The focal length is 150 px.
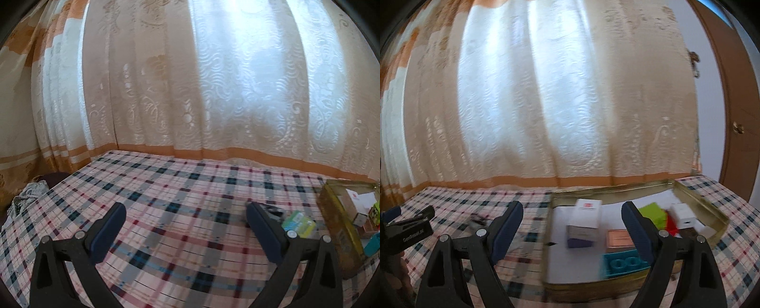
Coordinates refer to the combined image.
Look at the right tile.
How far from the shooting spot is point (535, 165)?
0.383 meters

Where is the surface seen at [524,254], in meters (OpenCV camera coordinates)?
(-0.074, 0.142, 0.187)

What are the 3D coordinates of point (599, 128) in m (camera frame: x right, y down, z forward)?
(0.066, -0.085, 0.342)

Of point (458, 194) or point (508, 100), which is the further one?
point (458, 194)

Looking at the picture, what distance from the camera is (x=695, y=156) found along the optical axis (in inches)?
15.72

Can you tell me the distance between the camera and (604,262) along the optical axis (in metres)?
0.121

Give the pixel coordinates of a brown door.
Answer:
(736, 106)

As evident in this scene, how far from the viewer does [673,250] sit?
0.171 ft

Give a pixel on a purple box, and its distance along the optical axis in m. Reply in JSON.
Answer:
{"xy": [579, 242], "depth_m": 0.187}

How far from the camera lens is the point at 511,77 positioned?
30.1cm

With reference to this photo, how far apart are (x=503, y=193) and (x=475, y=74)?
373mm

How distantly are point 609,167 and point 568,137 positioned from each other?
13.6cm

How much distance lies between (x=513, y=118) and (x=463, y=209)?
278 mm

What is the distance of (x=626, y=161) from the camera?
1.237 feet

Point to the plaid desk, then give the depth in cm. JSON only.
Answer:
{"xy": [458, 203], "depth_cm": 31.9}

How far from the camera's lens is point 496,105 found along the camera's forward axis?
1.202ft

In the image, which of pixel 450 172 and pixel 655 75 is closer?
pixel 655 75

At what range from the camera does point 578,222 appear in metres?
0.185

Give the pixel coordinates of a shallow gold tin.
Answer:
(700, 203)

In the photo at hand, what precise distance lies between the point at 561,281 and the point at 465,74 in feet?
1.728

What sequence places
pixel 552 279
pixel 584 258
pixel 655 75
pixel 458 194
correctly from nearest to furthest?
pixel 552 279
pixel 584 258
pixel 655 75
pixel 458 194
